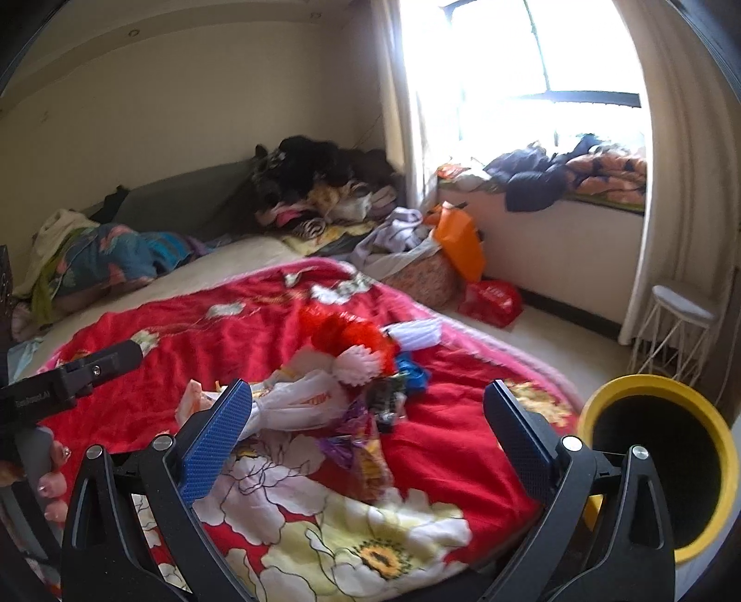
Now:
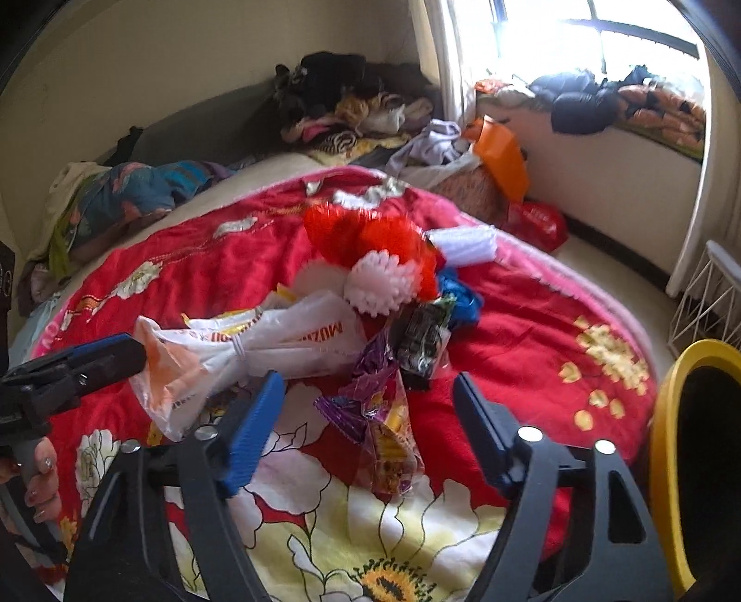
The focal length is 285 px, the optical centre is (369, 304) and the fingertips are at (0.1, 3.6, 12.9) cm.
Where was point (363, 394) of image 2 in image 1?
[352, 429]
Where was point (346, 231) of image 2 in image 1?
[331, 329]
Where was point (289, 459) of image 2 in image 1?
[300, 481]
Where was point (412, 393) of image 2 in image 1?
[382, 435]
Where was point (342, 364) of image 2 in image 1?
[331, 419]
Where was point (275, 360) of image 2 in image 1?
[286, 416]
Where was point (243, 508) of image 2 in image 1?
[268, 514]
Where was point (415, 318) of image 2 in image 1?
[381, 387]
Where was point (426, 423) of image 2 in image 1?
[393, 453]
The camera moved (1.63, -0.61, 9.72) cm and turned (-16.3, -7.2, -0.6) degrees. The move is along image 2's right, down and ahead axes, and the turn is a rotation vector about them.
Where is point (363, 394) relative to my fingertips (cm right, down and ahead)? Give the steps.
Match in image 1: (352, 429)
Lens distortion: too large to triangulate
Depth ~ 13.9 cm
Right of the camera = (x - centre x) * depth / focal length = (363 - 369) * 13.9 / 285 = -0.3 cm
Down from the camera = (y - centre y) * depth / focal length = (394 - 304) * 13.9 / 285 = 4.4 cm
From the fingertips = (right, down, depth) - fingertips = (-0.3, 4.4, 13.9) - (0.1, 3.6, 12.9) = (-0.4, 0.8, 1.0) cm
If I closed now, would that point be between the fingertips? maybe
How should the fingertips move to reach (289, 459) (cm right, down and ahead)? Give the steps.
Match in image 1: (300, 481)
Lens distortion: too large to triangulate
Depth ~ 14.8 cm
Right of the camera ~ -4.8 cm
Down from the camera ~ 9.3 cm
From the fingertips = (right, down, depth) - fingertips = (-4.8, 9.3, 14.8) - (0.1, 3.6, 12.9) = (-4.9, 5.7, 1.9) cm
If I closed now, would that point be between the fingertips? no
